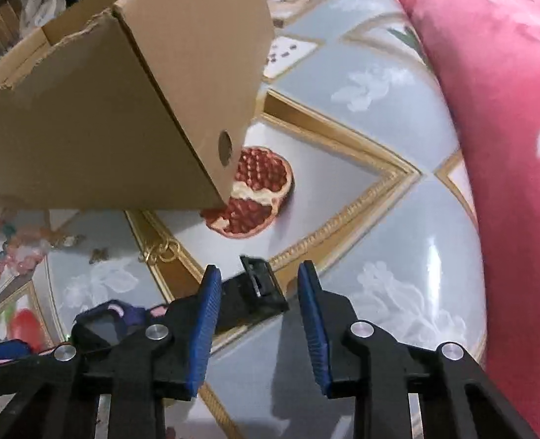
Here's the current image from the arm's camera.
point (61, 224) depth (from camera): 0.186 m.
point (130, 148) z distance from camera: 0.125 m.
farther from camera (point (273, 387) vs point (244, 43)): Point (244, 43).
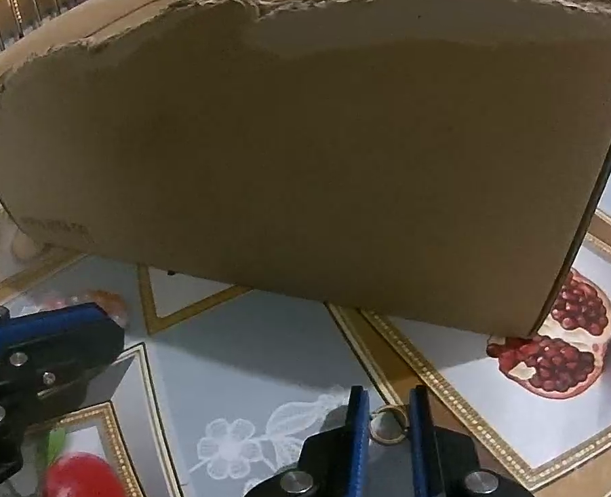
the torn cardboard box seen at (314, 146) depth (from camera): 0.101 m.
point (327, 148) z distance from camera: 0.100 m.
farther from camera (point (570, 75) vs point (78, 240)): Point (78, 240).
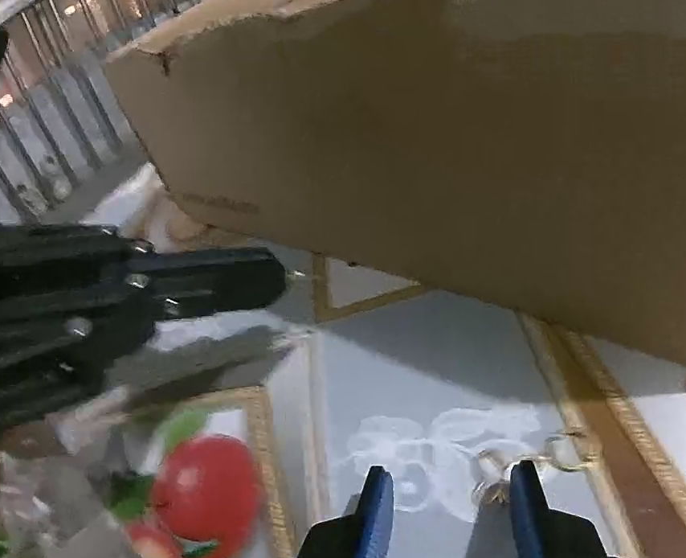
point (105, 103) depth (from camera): 2.223 m.
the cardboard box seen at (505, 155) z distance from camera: 0.115 m.
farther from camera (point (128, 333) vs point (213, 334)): Point (213, 334).
